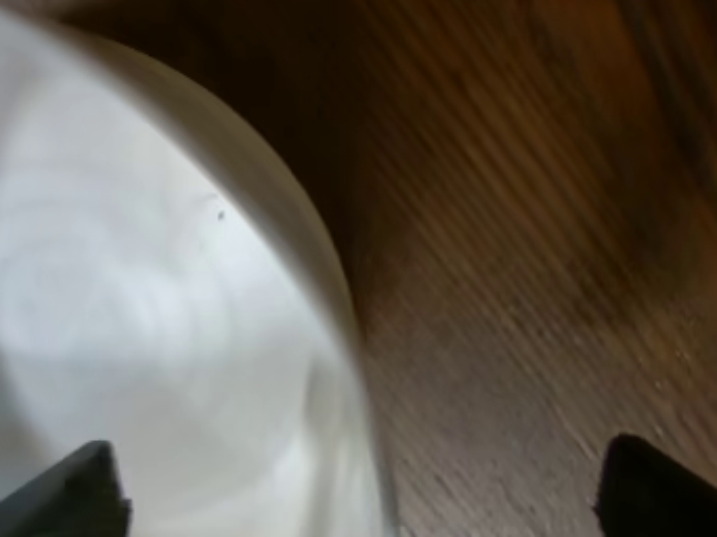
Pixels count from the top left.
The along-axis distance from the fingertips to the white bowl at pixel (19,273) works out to 1.3 inches.
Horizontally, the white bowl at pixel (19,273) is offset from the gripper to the left.
